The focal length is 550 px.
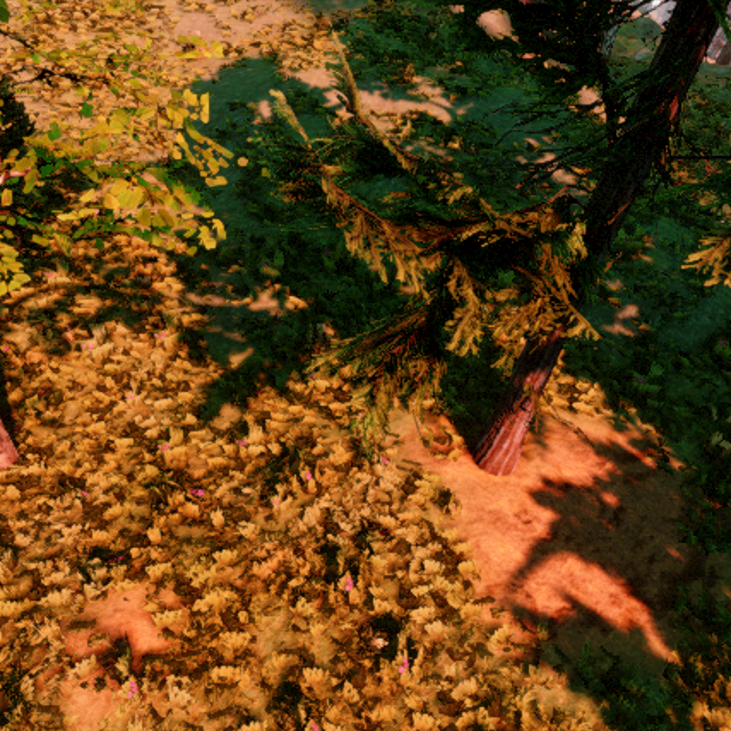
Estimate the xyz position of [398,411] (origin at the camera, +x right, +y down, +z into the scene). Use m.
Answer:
(0.52, 0.77, 8.75)

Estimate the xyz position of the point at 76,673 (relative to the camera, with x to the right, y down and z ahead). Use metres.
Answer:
(-3.03, 3.24, 5.60)

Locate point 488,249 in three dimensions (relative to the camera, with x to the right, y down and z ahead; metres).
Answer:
(1.03, -0.95, 4.61)

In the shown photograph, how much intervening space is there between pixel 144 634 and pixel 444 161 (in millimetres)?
11922

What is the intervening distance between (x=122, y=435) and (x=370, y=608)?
4.69 metres

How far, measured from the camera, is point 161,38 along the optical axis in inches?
686

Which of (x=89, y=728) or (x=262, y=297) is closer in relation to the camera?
(x=89, y=728)

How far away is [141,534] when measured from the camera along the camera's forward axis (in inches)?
272

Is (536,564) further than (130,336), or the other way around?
(130,336)

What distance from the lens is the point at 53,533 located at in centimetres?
704

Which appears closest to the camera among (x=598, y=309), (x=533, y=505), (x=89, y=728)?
(x=89, y=728)

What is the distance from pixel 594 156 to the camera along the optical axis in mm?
5180

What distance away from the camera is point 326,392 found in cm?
905

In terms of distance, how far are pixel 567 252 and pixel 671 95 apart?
2.37 m

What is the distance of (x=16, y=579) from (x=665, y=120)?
8.53m

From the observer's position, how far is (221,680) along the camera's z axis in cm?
564

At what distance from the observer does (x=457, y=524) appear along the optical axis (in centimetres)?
723

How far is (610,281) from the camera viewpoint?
11006mm

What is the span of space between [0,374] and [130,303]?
2453 mm

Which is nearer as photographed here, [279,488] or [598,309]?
[279,488]

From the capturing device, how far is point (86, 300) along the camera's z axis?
10475 millimetres

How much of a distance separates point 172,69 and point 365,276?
10.2 metres

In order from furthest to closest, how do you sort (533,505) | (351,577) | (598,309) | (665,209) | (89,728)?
(665,209)
(598,309)
(533,505)
(351,577)
(89,728)
